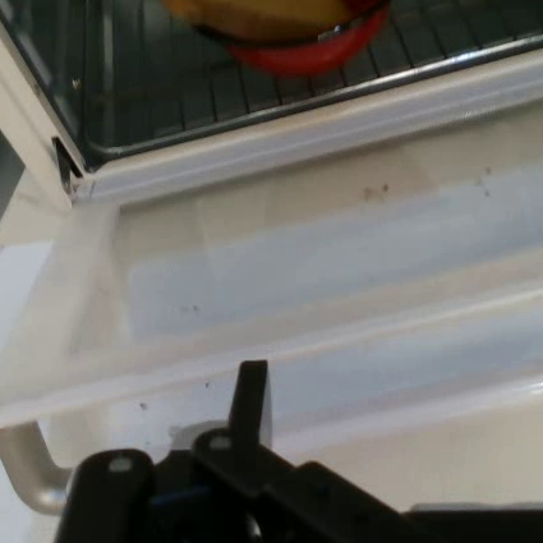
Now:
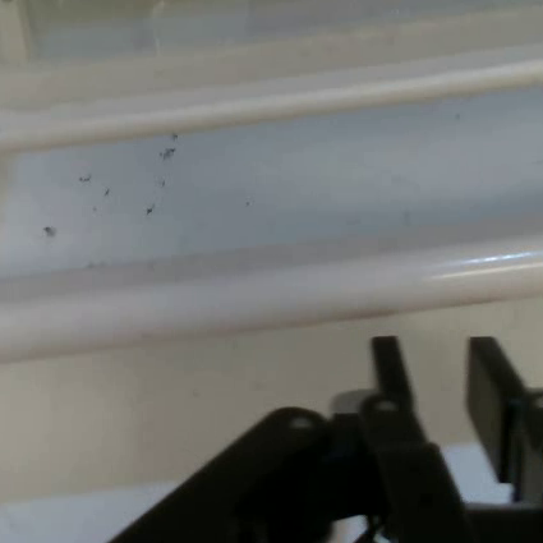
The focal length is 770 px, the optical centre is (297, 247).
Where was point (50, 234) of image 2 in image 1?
[143, 411]
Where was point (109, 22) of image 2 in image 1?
[169, 255]
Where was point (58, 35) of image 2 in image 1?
[136, 268]
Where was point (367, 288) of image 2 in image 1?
[323, 445]
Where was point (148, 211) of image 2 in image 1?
[206, 388]
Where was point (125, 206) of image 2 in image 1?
[190, 387]
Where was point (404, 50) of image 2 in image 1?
[324, 322]
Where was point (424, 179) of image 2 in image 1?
[387, 348]
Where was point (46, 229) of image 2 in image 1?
[140, 408]
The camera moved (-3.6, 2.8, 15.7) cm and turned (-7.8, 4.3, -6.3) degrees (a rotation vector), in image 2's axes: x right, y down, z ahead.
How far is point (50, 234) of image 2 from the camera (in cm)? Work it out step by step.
Match in image 1: (143, 411)
Lens distortion: small
Without the rotation = (143, 411) rotated by (7.8, -4.3, 6.3) degrees = (74, 285)
Shift in y = 285 - 234 = 51 px
Pixels from centre = 285 - 247 = 38 px
Depth = (focal length * move down - pixels from centre * move ahead) / shift = (770 * 2.8 - 38 * 15.7) / 51 = (2156 - 596.6) / 51 = 1559.4 / 51 = 30.6 cm
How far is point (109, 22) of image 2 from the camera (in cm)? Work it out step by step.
Match in image 1: (169, 255)
Lens distortion: small
Without the rotation = (169, 255) rotated by (7.8, -4.3, 6.3) degrees = (113, 131)
Shift in y = 131 - 22 = 109 px
Pixels from centre = 131 - 247 = -116 px
Depth = (focal length * move down - pixels from centre * move ahead) / shift = (770 * 2.8 - (-116) * 15.7) / 109 = (2156 - (-1821.2)) / 109 = 3977.2 / 109 = 36.5 cm
